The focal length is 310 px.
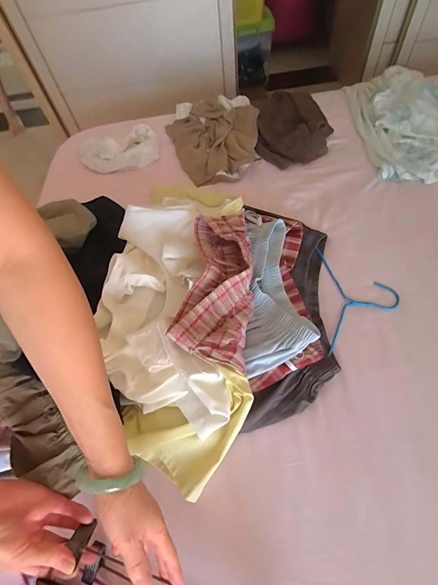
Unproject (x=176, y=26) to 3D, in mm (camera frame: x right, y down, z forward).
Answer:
(-159, -990, 1141)

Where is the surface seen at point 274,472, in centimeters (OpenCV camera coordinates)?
(8.2, 26.3, 44.7)

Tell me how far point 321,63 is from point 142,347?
83.56 inches

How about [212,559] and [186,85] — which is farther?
[186,85]

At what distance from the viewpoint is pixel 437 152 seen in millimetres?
740

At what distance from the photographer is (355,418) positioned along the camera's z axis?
0.48 meters

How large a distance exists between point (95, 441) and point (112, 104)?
147.1 centimetres

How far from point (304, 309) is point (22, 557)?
490 mm

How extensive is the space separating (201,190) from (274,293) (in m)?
0.38

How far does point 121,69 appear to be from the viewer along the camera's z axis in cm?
125.7

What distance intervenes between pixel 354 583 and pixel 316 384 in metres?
0.24

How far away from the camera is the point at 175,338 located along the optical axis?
0.46 meters

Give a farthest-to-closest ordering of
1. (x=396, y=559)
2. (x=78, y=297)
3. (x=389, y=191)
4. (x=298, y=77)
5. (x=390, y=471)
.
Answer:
(x=298, y=77) → (x=389, y=191) → (x=390, y=471) → (x=396, y=559) → (x=78, y=297)

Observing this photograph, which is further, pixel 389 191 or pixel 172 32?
pixel 172 32

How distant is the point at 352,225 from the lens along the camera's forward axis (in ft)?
2.15

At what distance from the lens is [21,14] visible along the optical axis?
1.03 m

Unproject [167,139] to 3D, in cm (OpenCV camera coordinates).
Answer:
(-15.3, -45.0, 90.1)

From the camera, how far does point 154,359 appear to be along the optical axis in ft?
1.49

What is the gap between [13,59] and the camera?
1154mm

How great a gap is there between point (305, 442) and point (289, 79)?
2261mm

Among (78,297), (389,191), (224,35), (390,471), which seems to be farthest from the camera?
(224,35)

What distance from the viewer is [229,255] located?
571mm

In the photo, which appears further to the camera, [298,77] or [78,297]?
[298,77]
